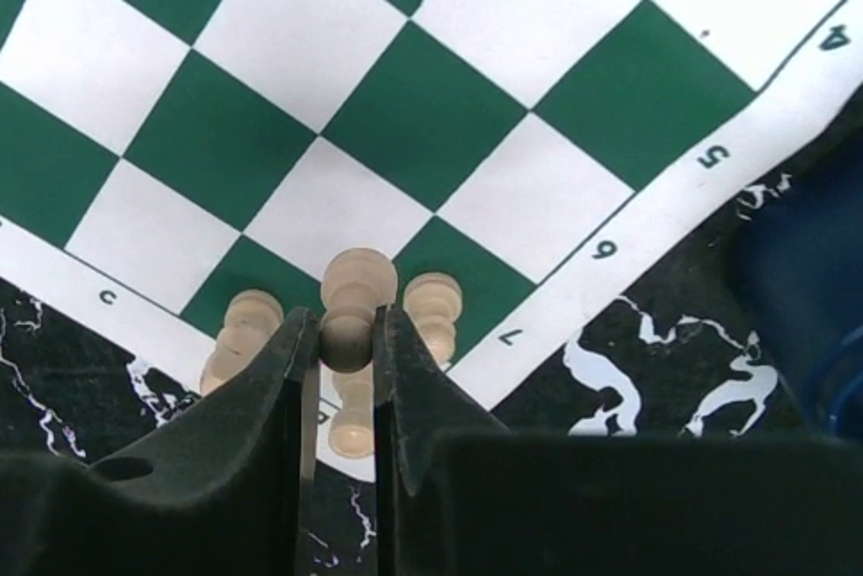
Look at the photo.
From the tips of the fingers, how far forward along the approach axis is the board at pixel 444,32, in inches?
2.7in
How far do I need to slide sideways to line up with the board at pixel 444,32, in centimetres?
2.2cm right
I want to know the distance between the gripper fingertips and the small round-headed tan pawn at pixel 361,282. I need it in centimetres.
1.2cm
